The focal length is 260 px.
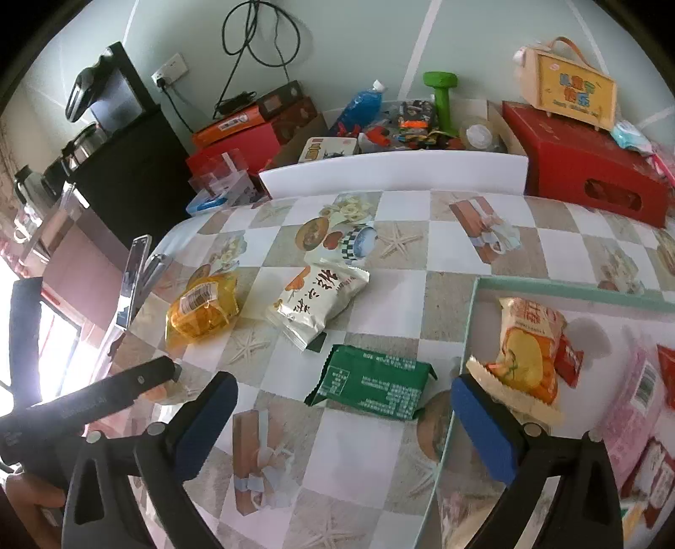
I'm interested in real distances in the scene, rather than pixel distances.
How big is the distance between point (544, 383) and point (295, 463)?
0.553ft

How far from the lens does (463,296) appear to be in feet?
0.648

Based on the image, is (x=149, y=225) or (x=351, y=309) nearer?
(x=351, y=309)

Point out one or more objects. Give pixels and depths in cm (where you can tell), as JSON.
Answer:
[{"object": "small red packet", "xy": [569, 359]}, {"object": "green packet", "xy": [371, 380], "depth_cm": 15.9}, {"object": "pink packet", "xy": [636, 392]}, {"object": "white board", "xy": [392, 173], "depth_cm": 30.9}, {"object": "teal-rimmed tray", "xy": [476, 303]}, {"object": "orange snack bag", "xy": [527, 355], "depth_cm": 10.6}]

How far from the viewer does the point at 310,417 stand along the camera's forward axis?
0.178 m

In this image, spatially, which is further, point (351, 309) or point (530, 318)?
point (351, 309)

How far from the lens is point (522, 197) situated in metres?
0.236

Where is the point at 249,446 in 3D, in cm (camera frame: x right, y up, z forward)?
(-7.3, -11.8, 17.4)

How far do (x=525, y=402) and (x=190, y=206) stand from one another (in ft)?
2.070

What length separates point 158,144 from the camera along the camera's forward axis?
1.448 ft

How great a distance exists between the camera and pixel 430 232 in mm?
242

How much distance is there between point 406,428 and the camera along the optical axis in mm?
156

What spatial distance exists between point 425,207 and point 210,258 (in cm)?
28.6

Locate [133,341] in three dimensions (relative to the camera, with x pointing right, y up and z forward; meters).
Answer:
(-0.270, -0.056, 0.255)

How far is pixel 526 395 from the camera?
0.099 meters

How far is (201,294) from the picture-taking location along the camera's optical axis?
0.225 m

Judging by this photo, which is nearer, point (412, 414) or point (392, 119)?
point (412, 414)

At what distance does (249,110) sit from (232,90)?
0.777 feet
